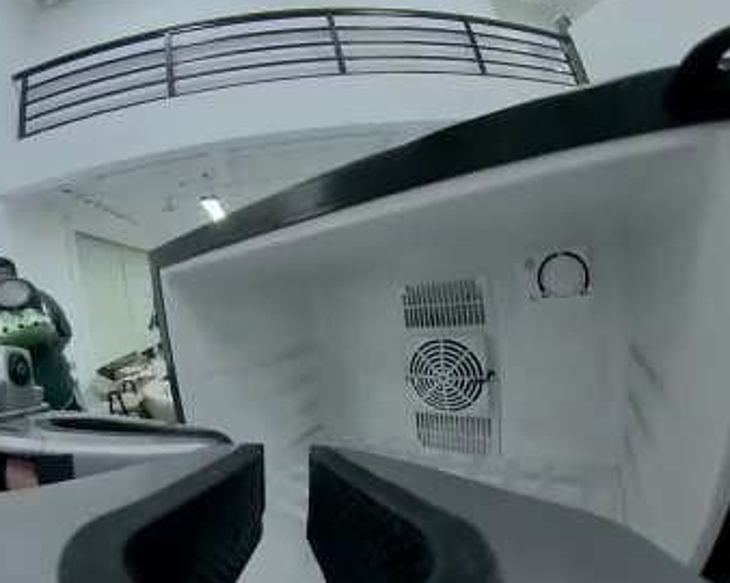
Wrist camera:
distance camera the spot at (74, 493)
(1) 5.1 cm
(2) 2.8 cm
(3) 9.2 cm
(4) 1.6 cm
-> 1
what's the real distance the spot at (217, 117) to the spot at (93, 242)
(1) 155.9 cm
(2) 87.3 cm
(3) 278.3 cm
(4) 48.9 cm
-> 3
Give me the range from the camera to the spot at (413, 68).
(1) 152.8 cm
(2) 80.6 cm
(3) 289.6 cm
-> 3
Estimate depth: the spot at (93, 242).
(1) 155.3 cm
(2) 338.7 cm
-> 2
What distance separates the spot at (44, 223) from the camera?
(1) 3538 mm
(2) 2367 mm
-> 2
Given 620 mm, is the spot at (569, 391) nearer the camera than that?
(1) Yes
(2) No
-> 1
